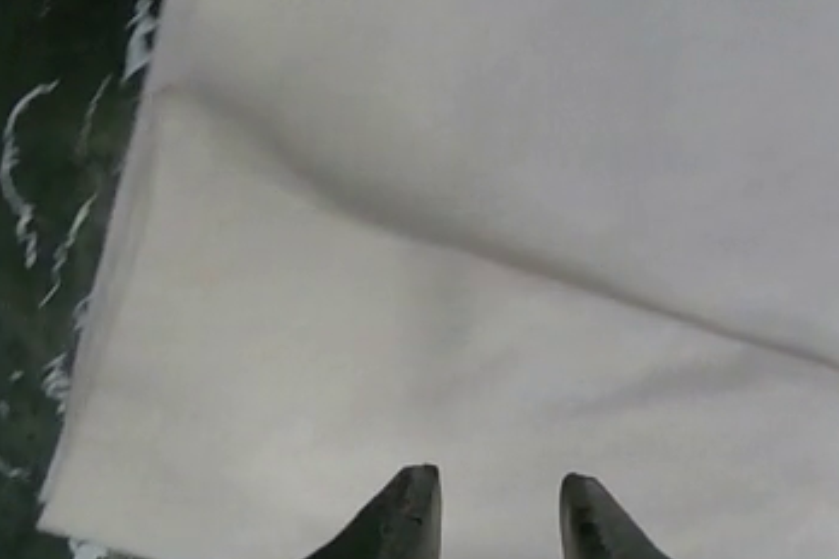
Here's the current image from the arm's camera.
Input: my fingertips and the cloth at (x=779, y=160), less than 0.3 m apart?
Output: Yep
